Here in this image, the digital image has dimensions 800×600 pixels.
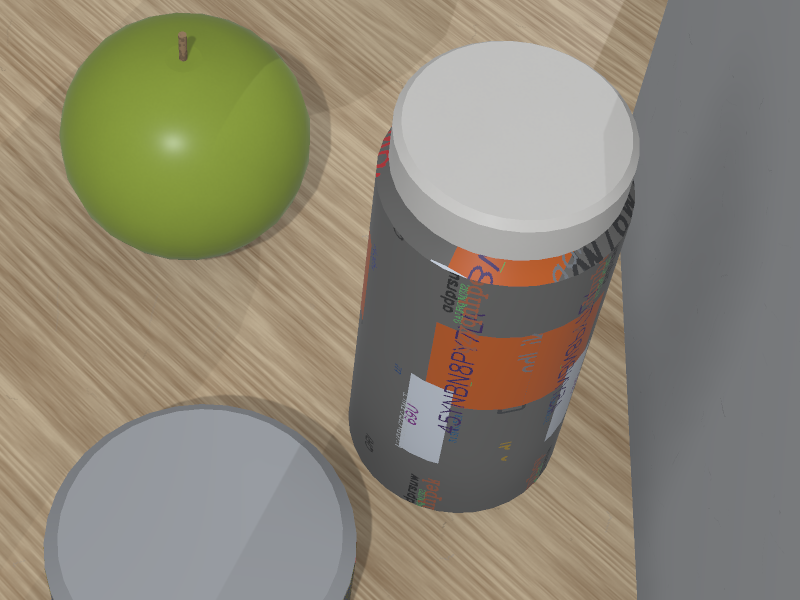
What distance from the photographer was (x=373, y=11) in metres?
0.596

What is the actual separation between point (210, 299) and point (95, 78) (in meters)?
0.082

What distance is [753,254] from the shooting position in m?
0.372

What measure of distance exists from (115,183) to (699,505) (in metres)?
0.197

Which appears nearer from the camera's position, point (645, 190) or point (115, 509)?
point (115, 509)

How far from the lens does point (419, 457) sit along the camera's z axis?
1.483ft

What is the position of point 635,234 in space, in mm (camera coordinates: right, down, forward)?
(77, -21, 518)

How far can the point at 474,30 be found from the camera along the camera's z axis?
1.952 ft

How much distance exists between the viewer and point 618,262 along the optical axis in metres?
0.539

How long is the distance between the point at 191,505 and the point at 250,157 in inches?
4.25

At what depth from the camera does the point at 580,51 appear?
23.36 inches

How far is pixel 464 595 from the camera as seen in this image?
466 millimetres

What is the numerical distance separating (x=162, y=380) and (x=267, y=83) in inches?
3.87

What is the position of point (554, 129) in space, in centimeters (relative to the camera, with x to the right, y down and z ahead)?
(3.7, -4.1, 37.9)

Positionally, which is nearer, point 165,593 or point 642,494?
point 165,593

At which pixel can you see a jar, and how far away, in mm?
(486, 269), 376 mm

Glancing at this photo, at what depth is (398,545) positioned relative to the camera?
0.473m

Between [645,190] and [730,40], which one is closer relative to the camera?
[730,40]
